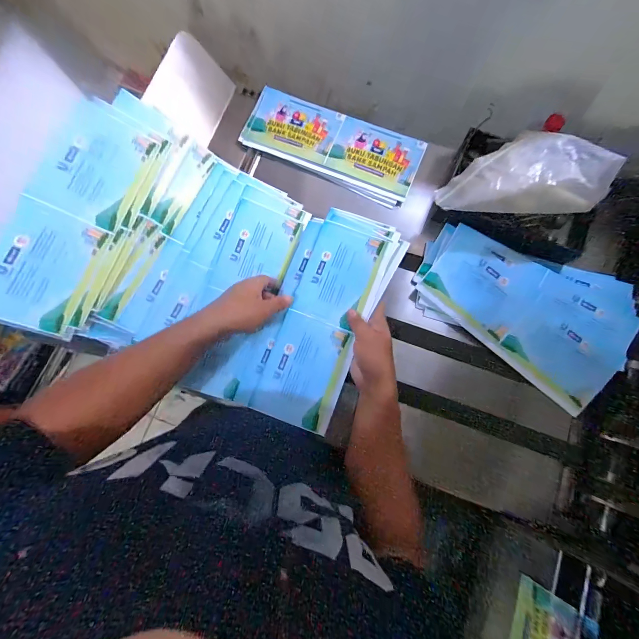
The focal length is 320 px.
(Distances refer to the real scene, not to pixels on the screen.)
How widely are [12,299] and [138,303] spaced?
13.9 cm

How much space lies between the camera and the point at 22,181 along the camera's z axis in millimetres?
408

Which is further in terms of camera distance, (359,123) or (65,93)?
(359,123)

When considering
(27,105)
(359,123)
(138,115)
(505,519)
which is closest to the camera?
(27,105)

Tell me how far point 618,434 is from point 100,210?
840 millimetres

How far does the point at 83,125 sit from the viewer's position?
43.8cm

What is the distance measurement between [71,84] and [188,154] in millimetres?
155

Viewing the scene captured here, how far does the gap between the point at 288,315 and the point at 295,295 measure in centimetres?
3.2

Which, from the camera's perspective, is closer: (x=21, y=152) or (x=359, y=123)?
(x=21, y=152)

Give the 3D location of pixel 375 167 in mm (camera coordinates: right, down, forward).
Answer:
(99, -268, 550)

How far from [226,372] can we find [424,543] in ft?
1.907

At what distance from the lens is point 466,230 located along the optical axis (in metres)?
0.504

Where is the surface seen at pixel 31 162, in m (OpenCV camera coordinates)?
(-0.368, -0.201, 0.410)

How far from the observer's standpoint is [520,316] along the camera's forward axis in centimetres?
48.2

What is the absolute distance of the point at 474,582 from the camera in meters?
0.615

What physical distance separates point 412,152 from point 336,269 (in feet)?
0.859

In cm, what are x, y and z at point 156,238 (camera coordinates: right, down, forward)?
(-25.5, -12.8, 49.9)

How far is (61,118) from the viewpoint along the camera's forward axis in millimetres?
421

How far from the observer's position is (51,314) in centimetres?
43.1

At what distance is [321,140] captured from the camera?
22.05 inches

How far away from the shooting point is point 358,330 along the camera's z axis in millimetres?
455

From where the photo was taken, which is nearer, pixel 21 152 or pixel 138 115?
pixel 21 152

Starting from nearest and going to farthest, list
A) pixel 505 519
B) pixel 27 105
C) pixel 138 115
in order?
pixel 27 105 → pixel 138 115 → pixel 505 519
